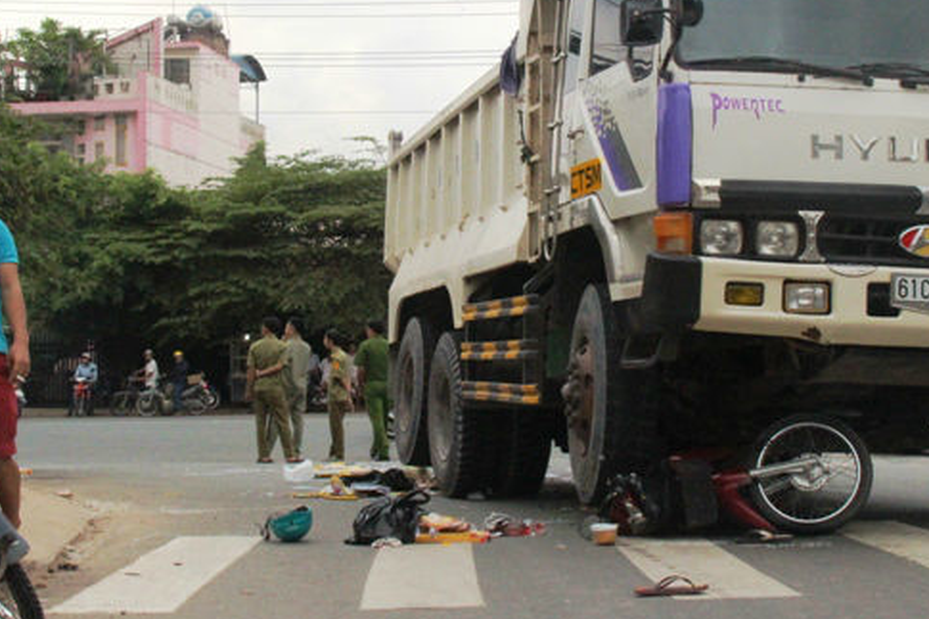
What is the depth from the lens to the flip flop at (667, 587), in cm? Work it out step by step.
Edge pixels: (634, 589), (709, 586)
Real size across the view: about 29.3 cm
Size in pixels = sqrt((709 - 634)^2 + (589 - 586)^2) = 75 px
Focal length: about 1620 px
Depth = focal length * real size / size in pixels = 1620 * 29.3 / 75 = 632.9 cm
